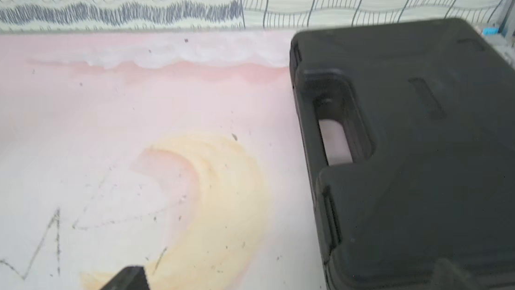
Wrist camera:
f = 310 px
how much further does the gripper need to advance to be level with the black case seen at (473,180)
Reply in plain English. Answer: Measured along the approach axis, the fingertips are short of the black case by 0.088 metres.
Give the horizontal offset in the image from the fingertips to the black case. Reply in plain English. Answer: To be in line with the black case, the fingertips should slide 0.113 metres right.
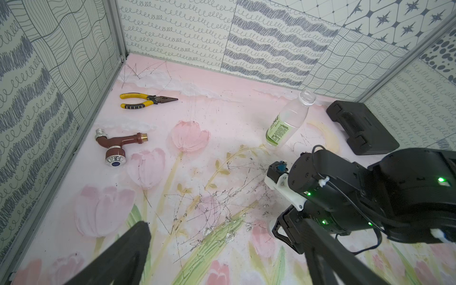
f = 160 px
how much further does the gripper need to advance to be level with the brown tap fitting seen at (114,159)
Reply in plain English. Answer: Measured along the approach axis, the fingertips are short of the brown tap fitting by 0.229 metres.
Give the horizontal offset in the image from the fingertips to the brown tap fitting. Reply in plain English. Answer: To be in line with the brown tap fitting, the fingertips should slide 0.240 metres left.
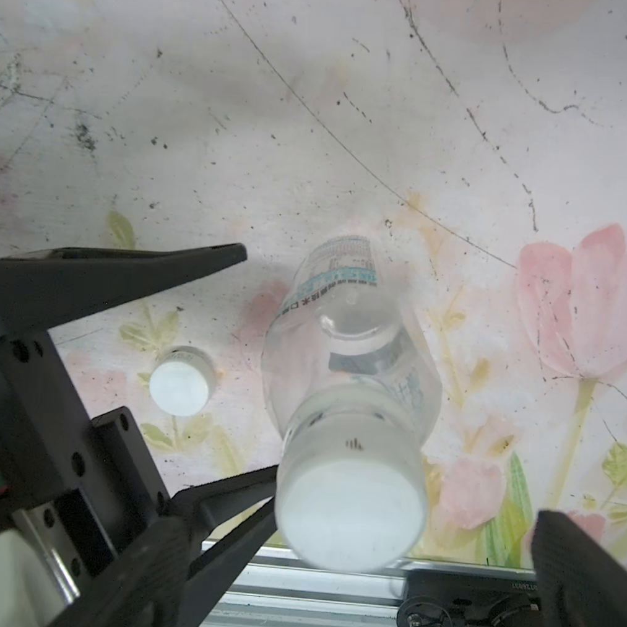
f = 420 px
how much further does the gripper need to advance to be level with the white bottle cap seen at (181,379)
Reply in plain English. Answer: Measured along the approach axis, the fingertips are short of the white bottle cap seen at (181,379) by 0.159 metres.
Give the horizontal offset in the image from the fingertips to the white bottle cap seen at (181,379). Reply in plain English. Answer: To be in line with the white bottle cap seen at (181,379), the fingertips should slide 0.115 metres left.
